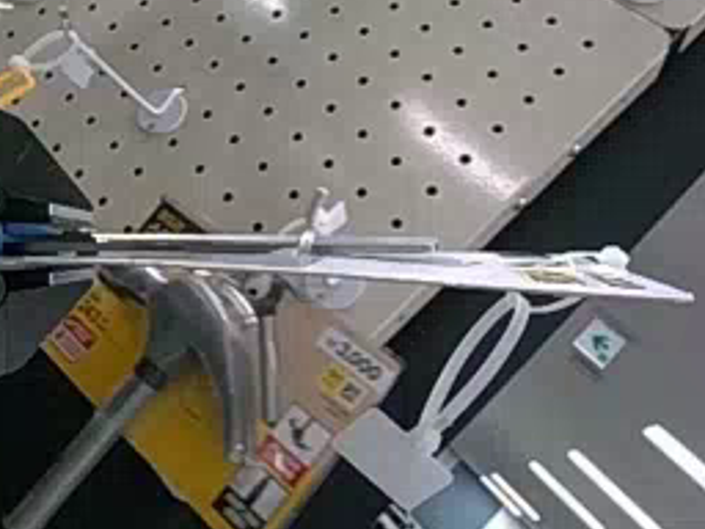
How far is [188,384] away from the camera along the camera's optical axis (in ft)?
0.822

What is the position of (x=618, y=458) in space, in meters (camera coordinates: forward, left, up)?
(0.304, -0.131, -0.096)

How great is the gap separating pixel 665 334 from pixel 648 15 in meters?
0.205

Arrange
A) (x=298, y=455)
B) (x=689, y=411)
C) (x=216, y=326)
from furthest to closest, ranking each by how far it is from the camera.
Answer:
(x=689, y=411) > (x=298, y=455) > (x=216, y=326)

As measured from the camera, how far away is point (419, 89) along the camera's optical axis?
37.6 centimetres

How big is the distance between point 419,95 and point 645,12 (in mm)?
155

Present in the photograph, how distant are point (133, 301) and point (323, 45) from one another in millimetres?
225

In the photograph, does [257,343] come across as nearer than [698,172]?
Yes

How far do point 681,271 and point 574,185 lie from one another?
0.252 ft

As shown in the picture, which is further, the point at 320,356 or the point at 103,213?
the point at 103,213

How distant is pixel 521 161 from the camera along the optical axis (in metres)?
0.353

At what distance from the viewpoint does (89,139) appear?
38.9cm

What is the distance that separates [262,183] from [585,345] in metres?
0.205

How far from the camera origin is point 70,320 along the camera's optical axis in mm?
266

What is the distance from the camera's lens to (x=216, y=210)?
360mm

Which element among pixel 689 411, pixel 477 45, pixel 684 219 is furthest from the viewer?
pixel 477 45

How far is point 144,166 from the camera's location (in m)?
0.377

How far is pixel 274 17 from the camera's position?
410 mm

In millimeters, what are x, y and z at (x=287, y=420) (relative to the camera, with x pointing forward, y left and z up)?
(246, 27, -63)

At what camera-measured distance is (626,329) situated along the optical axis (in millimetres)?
328

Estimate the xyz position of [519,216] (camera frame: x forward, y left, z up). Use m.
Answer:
(0.364, -0.100, 0.029)

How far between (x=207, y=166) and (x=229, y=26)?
11.3cm

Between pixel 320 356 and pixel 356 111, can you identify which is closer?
pixel 320 356
